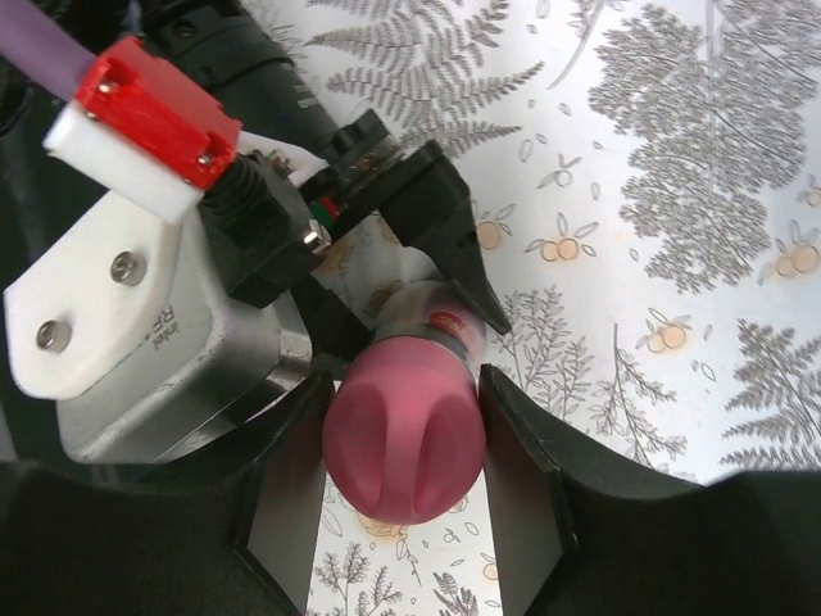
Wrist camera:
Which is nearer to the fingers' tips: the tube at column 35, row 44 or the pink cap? The pink cap.
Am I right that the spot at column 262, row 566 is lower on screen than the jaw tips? Yes.
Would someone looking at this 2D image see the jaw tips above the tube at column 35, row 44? No.
